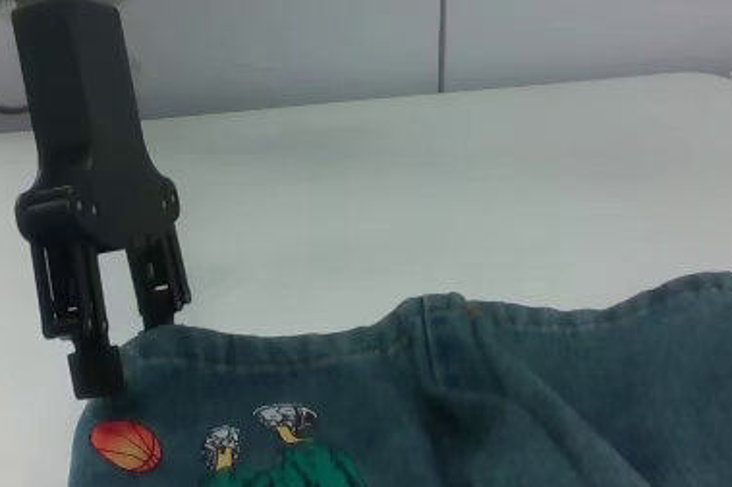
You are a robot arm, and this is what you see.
> Does the printed basketball have a width larger than 4 centimetres?
no
